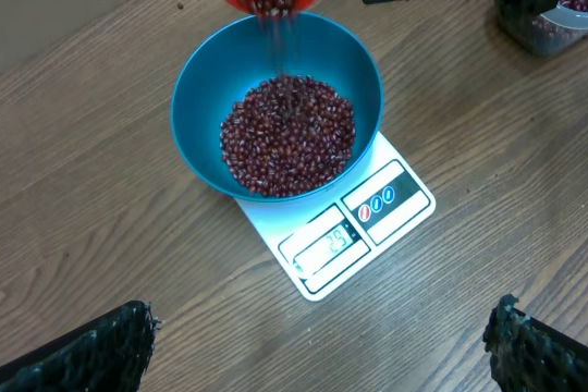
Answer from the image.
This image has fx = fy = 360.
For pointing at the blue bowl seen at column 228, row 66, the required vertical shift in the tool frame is up.
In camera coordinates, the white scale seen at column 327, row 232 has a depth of 32.9 cm.
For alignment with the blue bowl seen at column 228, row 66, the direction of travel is left.
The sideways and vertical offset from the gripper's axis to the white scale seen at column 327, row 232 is 0.2 cm right and 10.2 cm down.
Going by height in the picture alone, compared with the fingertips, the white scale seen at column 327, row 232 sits higher.
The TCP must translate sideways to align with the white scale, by 0.2 cm right.
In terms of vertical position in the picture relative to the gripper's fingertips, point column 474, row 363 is further down.
